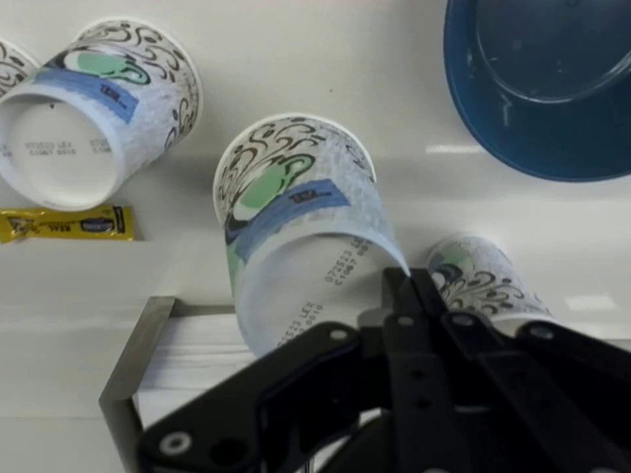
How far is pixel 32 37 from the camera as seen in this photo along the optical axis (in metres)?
0.306

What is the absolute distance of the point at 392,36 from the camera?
303mm

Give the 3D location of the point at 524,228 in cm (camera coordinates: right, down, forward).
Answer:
(16.4, -0.6, 37.6)

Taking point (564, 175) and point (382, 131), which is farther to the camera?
point (382, 131)

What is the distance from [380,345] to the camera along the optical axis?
124 millimetres

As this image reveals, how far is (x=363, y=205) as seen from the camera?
0.186 m

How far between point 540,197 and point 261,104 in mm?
217

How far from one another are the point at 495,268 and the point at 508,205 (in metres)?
0.062

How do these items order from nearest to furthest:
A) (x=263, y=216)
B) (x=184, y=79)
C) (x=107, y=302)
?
1. (x=263, y=216)
2. (x=184, y=79)
3. (x=107, y=302)

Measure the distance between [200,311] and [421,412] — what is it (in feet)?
1.178

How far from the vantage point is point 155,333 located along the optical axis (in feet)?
1.246

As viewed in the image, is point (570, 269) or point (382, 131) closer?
point (382, 131)

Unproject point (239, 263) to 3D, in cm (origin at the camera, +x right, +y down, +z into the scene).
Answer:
(-2.8, 1.0, 17.9)

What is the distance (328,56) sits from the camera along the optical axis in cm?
31.0

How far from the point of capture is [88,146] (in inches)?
8.62

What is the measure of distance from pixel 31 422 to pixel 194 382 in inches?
11.12

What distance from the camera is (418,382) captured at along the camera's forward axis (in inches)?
3.72

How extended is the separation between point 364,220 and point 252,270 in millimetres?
44

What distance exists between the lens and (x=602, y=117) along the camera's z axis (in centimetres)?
30.1

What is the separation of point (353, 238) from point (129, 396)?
0.240 m

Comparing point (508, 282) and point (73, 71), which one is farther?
point (508, 282)

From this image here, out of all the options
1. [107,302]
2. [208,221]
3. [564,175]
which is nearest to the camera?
[564,175]

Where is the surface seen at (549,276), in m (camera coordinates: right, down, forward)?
(0.196, 0.034, 0.401)
